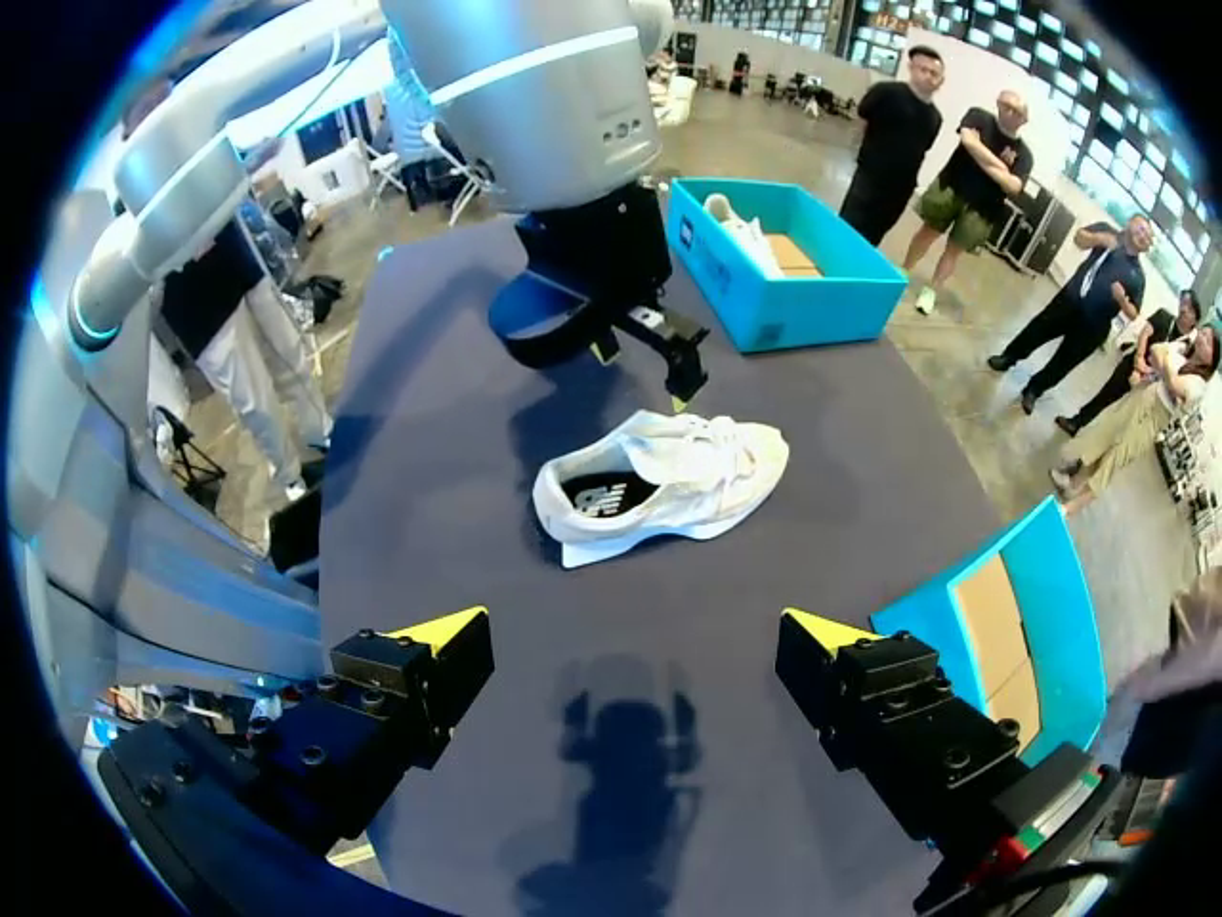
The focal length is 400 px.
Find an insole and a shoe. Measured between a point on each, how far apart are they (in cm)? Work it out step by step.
Insole: pixel (604, 495), depth ≈ 41.2 cm
Shoe: pixel (690, 476), depth ≈ 36.6 cm
Offset across the image ≈ 8.5 cm
Depth offset = 41.2 − 36.6 = 4.6 cm
Straight-line distance = √(offset across the image² + depth offset²) = √(8.5² + 4.6²) = 9.7 cm
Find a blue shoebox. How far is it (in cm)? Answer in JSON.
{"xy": [837, 306], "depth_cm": 52.2}
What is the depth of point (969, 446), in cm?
150.4
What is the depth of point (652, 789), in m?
0.304
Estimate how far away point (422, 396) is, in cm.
52.3
